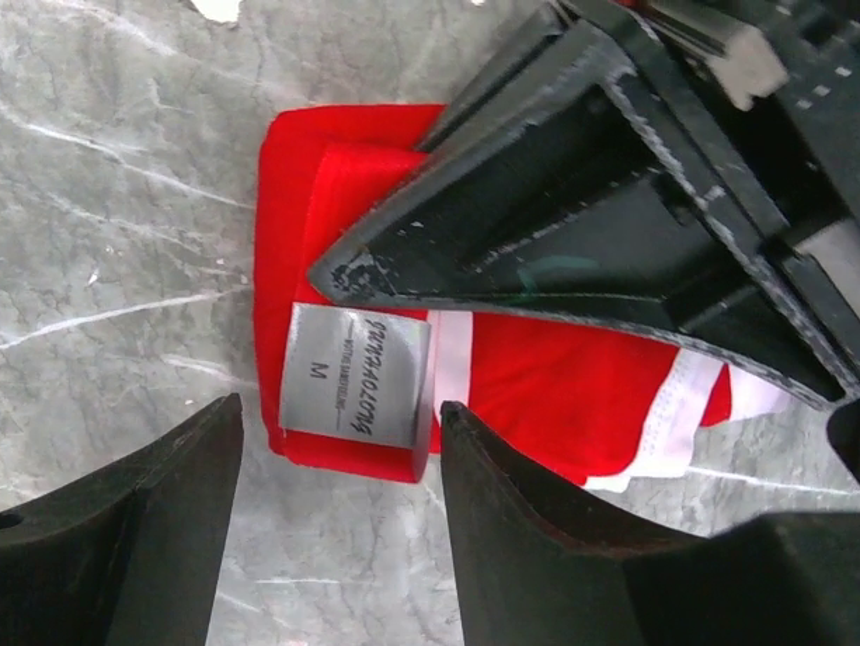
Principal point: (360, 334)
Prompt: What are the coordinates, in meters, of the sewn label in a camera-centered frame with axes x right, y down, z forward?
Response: (-0.001, 0.007, 0.149)

